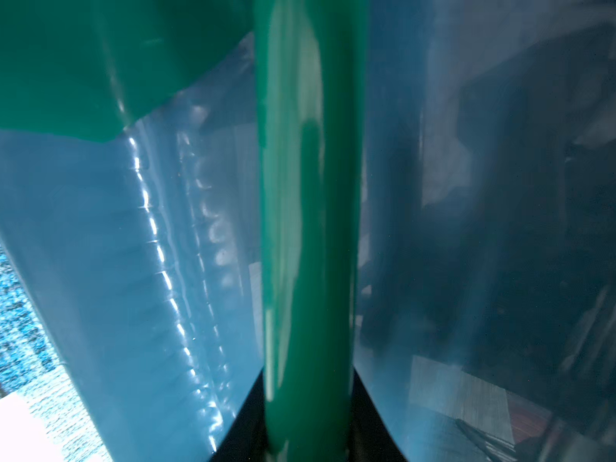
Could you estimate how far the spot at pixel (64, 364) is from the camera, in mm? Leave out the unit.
148
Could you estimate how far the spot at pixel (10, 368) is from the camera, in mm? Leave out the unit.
186
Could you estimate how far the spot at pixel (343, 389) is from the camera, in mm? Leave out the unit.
61
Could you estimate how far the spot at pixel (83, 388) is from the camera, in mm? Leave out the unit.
158
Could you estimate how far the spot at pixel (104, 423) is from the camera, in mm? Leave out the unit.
173
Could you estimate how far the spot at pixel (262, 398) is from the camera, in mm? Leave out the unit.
74
